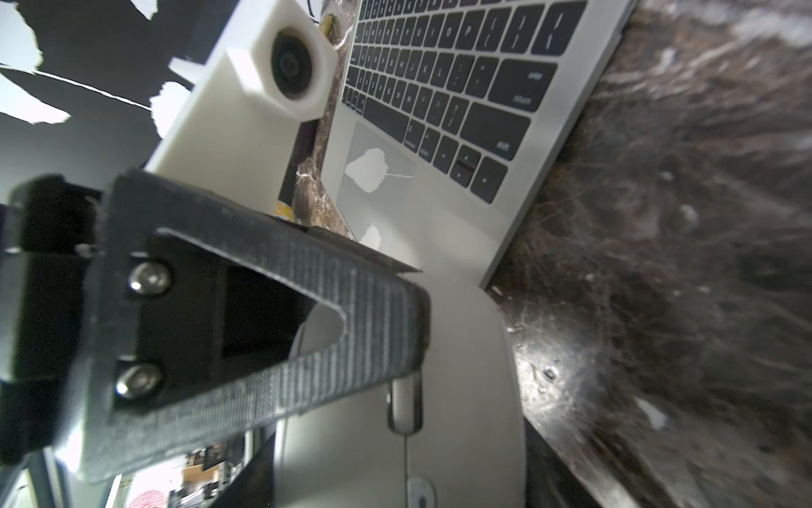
Query: Tell me whether the laptop is left or right of the end effector.
Result: With the gripper as reference, the laptop sits to the right.
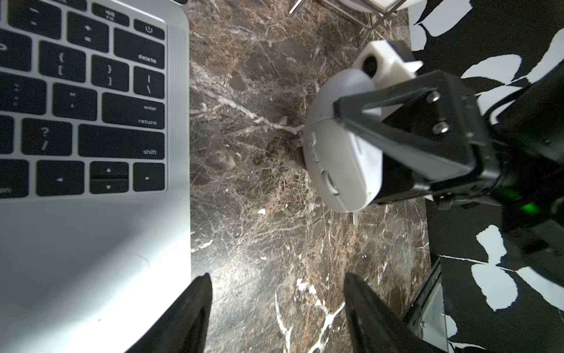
Query: Tell me whether the laptop is left or right of the end effector.
Result: With the gripper as reference, the laptop sits to the left.
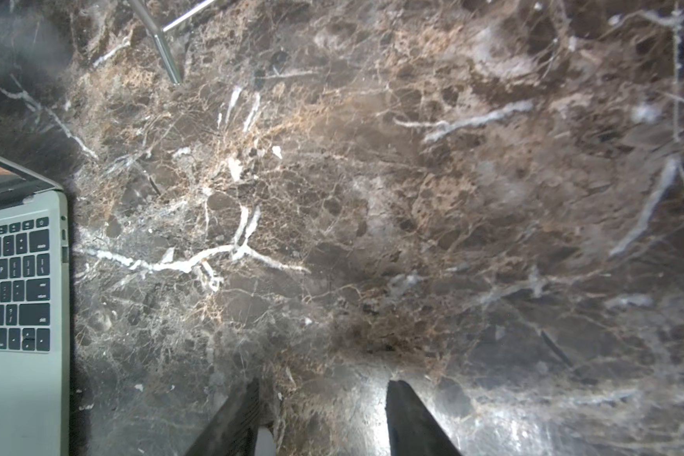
Query: Tell me whether the laptop is left or right of the end effector.
Result: With the gripper as reference, the laptop sits to the left.
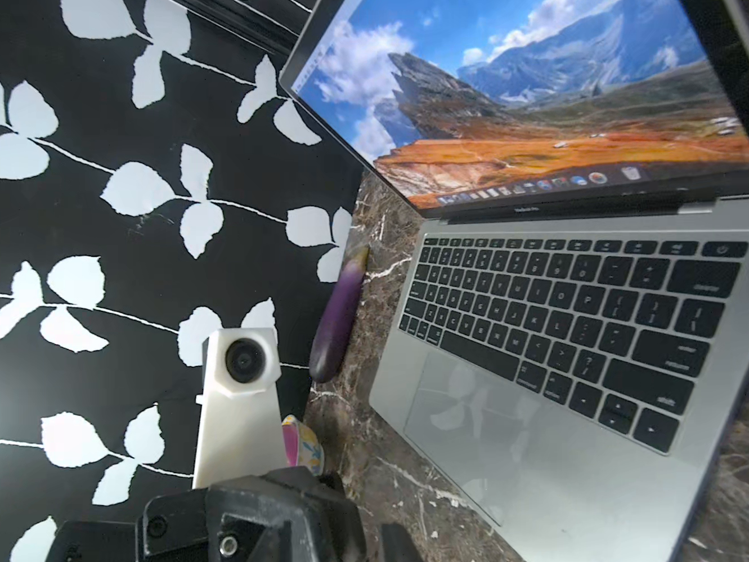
Query: Tell me whether the laptop is left or right of the end effector.
Result: With the gripper as reference, the laptop sits to the right.
